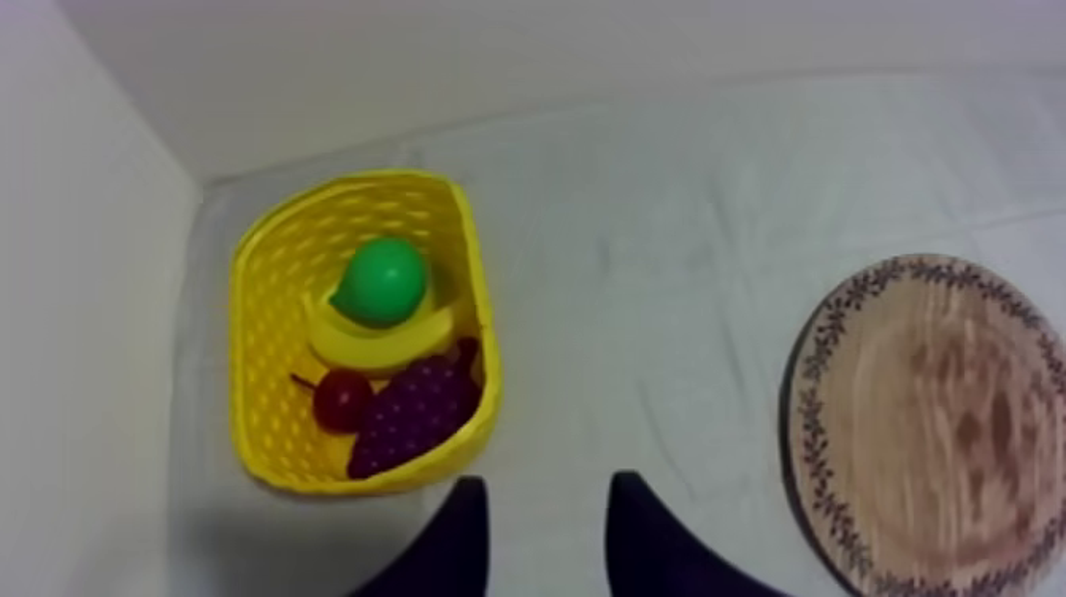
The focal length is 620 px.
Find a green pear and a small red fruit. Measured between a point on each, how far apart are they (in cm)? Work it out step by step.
Green pear: at (383, 280), depth ≈ 46.1 cm
Small red fruit: at (341, 402), depth ≈ 44.5 cm
Offset in the image plane ≈ 9.7 cm
Depth offset = 46.1 − 44.5 = 1.6 cm
Distance = √(offset in the image plane² + depth offset²) = √(9.7² + 1.6²) = 9.8 cm
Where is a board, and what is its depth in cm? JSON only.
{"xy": [936, 415], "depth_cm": 42.1}
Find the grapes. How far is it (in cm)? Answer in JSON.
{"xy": [416, 410], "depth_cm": 42.9}
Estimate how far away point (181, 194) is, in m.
0.578
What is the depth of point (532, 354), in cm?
50.0
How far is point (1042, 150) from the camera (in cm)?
50.8
